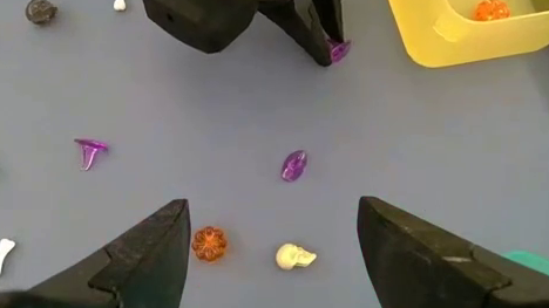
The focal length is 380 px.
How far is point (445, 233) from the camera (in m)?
0.080
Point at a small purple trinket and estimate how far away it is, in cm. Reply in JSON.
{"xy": [293, 165], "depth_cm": 26.7}
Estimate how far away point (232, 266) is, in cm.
25.1
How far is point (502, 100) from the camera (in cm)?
27.9
